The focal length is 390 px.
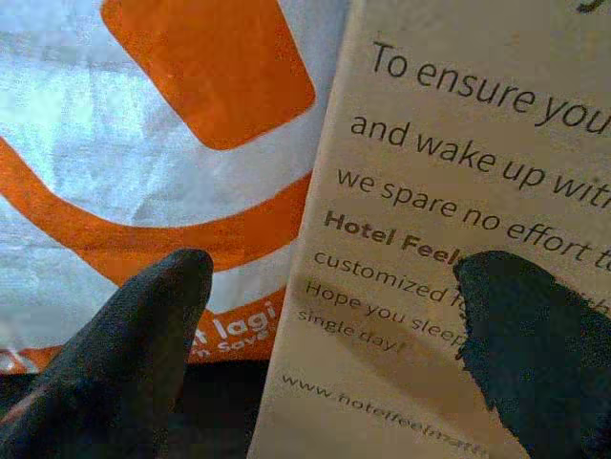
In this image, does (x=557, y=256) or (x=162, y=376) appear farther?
(x=557, y=256)

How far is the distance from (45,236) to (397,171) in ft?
0.535

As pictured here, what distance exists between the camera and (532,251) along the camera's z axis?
9.7cm

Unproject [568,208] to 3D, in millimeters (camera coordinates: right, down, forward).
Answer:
(66, -4, 96)

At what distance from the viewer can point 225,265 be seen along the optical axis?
18.0cm

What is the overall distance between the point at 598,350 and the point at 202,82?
0.422 ft

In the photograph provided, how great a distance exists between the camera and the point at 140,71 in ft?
0.434

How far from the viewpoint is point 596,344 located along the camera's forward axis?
0.062 meters

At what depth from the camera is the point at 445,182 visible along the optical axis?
9.3 cm

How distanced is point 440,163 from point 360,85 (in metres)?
0.027

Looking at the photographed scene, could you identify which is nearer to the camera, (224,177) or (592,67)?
(592,67)

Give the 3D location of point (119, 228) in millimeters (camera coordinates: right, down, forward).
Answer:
(-81, 1, 169)

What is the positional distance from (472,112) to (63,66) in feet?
0.436

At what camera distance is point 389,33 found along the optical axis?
0.266 feet

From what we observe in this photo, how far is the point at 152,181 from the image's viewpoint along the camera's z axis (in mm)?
155

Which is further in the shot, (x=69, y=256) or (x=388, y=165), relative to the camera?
(x=69, y=256)

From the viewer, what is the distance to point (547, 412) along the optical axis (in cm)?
6.7

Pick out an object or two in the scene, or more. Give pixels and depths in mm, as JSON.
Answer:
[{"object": "bag", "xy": [172, 143], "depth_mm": 148}, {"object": "printed cardboard box", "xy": [450, 219], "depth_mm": 97}]
